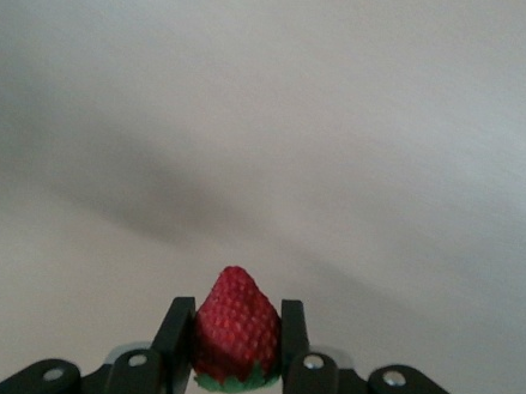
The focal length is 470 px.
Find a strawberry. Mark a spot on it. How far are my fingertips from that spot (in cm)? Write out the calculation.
Where the fingertips would meet: pixel (237, 343), depth ~ 16.4 cm
Strawberry: pixel (236, 329), depth ~ 13.5 cm
Ahead = object depth - fingertip depth = 13.5 - 16.4 = -2.9 cm
Right of the fingertips ~ 0.2 cm
Down from the fingertips ~ -1.5 cm
Distance = sqrt(ahead**2 + right**2 + down**2) = sqrt((-2.9)**2 + 0.2**2 + (-1.5)**2) = 3.3 cm
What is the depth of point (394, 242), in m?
0.227
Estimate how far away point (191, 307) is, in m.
0.154
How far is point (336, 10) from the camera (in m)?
0.208
